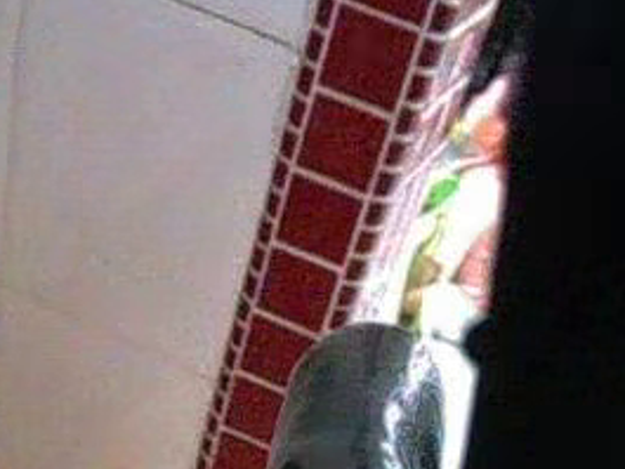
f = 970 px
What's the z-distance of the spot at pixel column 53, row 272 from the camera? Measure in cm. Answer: 68.3 centimetres
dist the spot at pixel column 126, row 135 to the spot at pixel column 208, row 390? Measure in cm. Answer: 18.0 centimetres
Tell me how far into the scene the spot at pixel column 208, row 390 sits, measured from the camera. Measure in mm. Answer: 668 millimetres
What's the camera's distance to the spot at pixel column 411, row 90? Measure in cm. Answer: 53.9 centimetres
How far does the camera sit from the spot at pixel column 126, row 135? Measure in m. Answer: 0.617 metres
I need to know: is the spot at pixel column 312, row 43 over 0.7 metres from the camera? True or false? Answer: false
